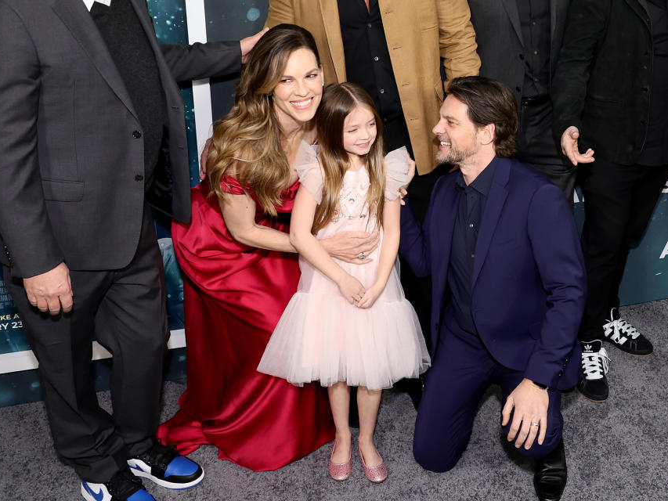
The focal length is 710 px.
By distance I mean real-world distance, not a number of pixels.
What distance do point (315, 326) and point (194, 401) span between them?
2.46ft

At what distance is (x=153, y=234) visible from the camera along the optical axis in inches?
97.3

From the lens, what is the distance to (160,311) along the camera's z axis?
8.08ft

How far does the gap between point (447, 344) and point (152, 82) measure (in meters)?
1.37

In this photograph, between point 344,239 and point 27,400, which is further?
point 27,400

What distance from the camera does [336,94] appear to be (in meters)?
2.32

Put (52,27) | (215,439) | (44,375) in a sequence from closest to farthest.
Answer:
1. (52,27)
2. (44,375)
3. (215,439)

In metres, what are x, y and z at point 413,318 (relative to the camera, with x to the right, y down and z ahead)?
(0.28, 0.24, 2.51)

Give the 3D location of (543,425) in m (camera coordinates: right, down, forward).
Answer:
(0.64, 0.53, 2.15)

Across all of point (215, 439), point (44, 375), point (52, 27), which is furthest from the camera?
point (215, 439)

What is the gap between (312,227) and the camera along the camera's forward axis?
2.42m

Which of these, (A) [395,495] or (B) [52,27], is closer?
(B) [52,27]

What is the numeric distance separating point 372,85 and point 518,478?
155cm

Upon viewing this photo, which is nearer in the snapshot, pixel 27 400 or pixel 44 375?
pixel 44 375

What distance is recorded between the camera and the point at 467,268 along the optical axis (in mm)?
2436

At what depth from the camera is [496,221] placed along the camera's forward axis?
2289mm

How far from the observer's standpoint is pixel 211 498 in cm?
253

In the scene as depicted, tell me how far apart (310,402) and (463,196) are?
95 centimetres

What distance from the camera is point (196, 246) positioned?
257 centimetres

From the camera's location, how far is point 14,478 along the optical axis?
8.68ft

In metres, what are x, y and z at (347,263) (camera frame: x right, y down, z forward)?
(0.05, 0.04, 2.44)

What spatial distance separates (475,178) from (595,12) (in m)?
0.98

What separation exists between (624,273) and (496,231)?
1.72m
